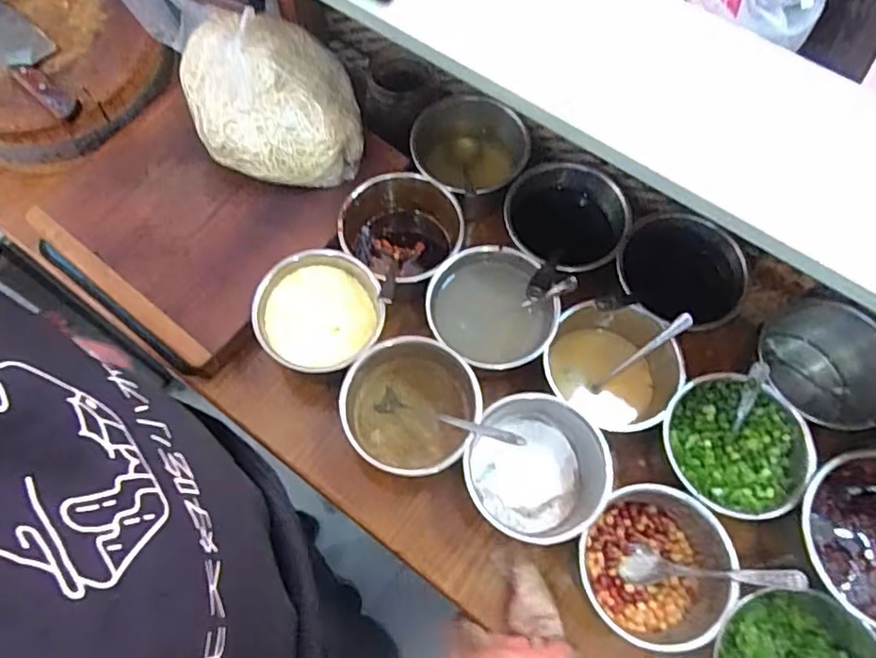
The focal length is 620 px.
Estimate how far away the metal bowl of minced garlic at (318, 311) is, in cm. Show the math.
Endpoints: (250, 314), (385, 314)
Actual size ≈ 14.7 cm
Apparent size = 385 − 250 = 135 px
Distance from the camera = focal length × actual size ÷ apparent size = 620 × 14.7 ÷ 135 = 67.5 cm
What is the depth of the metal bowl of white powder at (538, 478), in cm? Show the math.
Endpoints: (538, 392), (538, 545)
Actual size ≈ 15.2 cm
Apparent size = 545 − 392 = 153 px
Distance from the camera = focal length × actual size ÷ apparent size = 620 × 15.2 ÷ 153 = 61.6 cm
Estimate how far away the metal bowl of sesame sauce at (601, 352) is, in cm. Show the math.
Endpoints: (543, 366), (685, 366)
Actual size ≈ 15.0 cm
Apparent size = 685 − 543 = 142 px
Distance from the camera = focal length × actual size ÷ apparent size = 620 × 15.0 ÷ 142 = 65.5 cm
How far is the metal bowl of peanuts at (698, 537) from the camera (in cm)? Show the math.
Endpoints: (658, 484), (658, 653)
Actual size ≈ 15.7 cm
Apparent size = 653 − 484 = 169 px
Distance from the camera = focal length × actual size ÷ apparent size = 620 × 15.7 ÷ 169 = 57.6 cm
